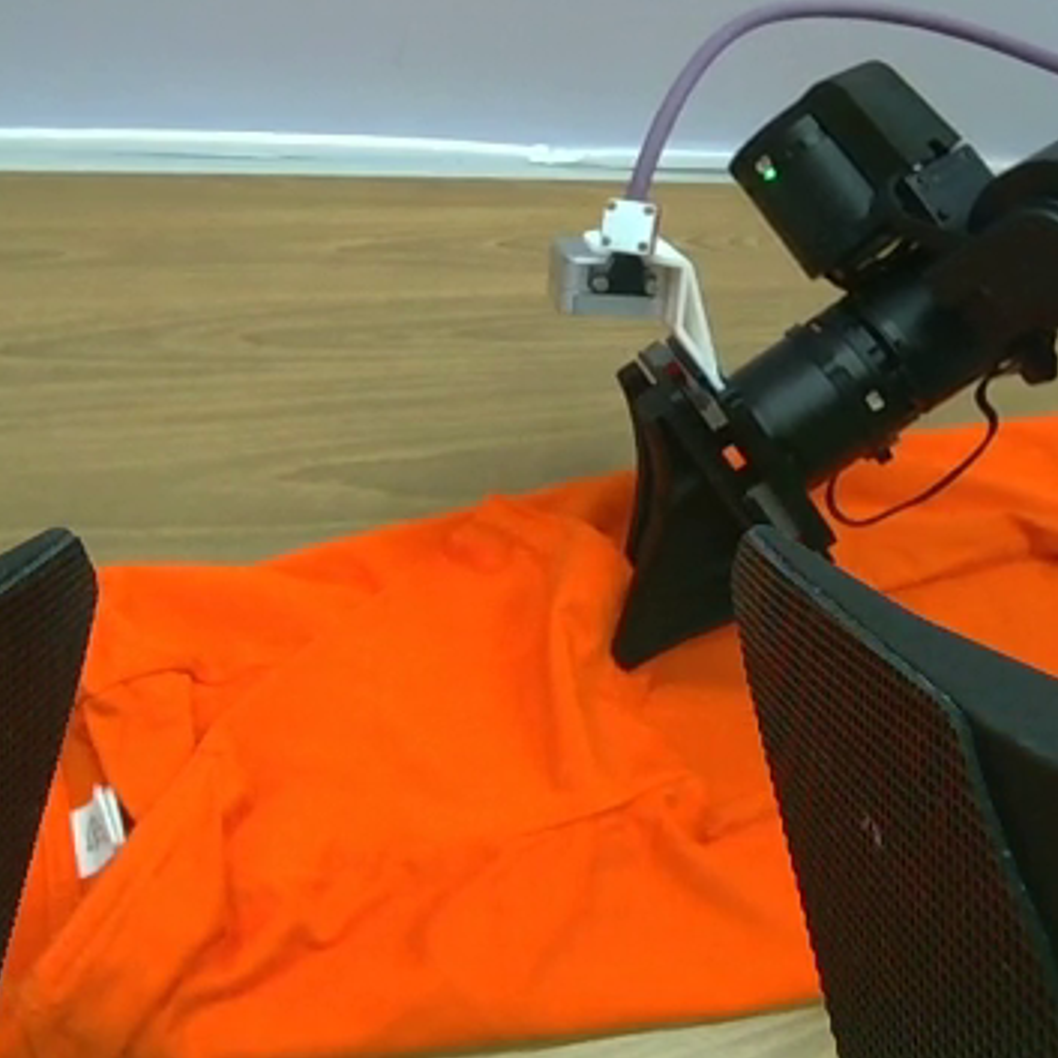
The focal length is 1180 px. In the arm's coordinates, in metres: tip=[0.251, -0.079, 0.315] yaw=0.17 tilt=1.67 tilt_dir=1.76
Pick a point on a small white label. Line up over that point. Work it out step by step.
Small white label: pixel (97, 819)
Going straight down, the gripper lands: below the picture
Error right in the picture ~ -0.068 m
Error up in the picture ~ 0.095 m
Picture right, in the arm's axes = (cos(yaw), sin(yaw)) = (cos(0.17), sin(0.17)) = (0.986, 0.169)
Picture up, in the arm's axes = (-sin(yaw), cos(yaw)) = (-0.169, 0.986)
Move = error right * picture right + error up * picture up = -0.068 * (0.986, 0.169) + 0.095 * (-0.169, 0.986) = (-0.083, 0.082) m
Target = tip + move = (0.251, -0.079) + (-0.083, 0.082) = (0.168, 0.003) m
Length of the move = sqrt((-0.083)**2 + 0.082**2) = 0.117 m
Already lined up (within 0.02 m)? 0.117 >= 0.02, so no
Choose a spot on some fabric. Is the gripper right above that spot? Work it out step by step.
Fabric: pixel (430, 831)
Going straight down, the gripper lands: below the picture
Error right in the picture ~ 0.052 m
Error up in the picture ~ 0.104 m
Picture right, in the arm's axes = (cos(yaw), sin(yaw)) = (cos(0.17), sin(0.17)) = (0.986, 0.169)
Picture up, in the arm's axes = (-sin(yaw), cos(yaw)) = (-0.169, 0.986)
Move = error right * picture right + error up * picture up = 0.052 * (0.986, 0.169) + 0.104 * (-0.169, 0.986) = (0.034, 0.111) m
Target = tip + move = (0.251, -0.079) + (0.034, 0.111) = (0.285, 0.032) m
Length of the move = sqrt(0.034**2 + 0.111**2) = 0.116 m
Lined up (within 0.02 m)? 0.116 >= 0.02, so no
